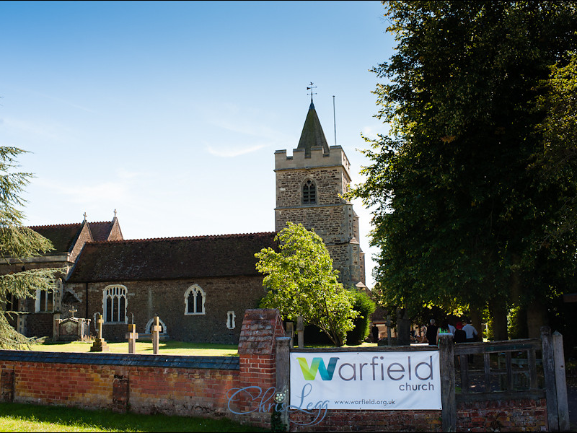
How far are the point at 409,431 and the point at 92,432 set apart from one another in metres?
4.87

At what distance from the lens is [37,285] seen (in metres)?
17.4

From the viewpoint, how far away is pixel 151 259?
29.3m

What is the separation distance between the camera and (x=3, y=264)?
29.3m

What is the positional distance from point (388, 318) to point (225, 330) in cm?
953

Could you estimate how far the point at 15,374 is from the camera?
9671mm

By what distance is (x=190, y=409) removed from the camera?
8285 mm

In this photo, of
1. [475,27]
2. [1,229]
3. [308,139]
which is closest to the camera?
[475,27]

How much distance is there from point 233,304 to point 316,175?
10471mm

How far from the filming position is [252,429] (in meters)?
7.77

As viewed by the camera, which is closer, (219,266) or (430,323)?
(430,323)

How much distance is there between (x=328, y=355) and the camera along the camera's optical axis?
786cm

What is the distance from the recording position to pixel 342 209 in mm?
31098

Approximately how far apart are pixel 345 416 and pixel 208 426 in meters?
2.19

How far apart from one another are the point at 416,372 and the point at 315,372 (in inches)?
61.4

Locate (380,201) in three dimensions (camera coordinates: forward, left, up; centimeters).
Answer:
(1685, -314, 50)

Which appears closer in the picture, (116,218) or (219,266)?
(219,266)

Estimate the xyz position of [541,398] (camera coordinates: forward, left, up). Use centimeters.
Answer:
(768, -390, -281)

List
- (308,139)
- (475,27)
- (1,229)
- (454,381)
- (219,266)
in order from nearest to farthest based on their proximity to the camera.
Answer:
(454,381) < (475,27) < (1,229) < (219,266) < (308,139)

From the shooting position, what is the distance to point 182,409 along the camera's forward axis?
833 cm

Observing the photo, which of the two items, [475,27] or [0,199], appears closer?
[475,27]

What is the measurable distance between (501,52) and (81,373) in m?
12.6

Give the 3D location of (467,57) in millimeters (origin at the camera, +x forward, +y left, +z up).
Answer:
(14636, -5290, 4695)
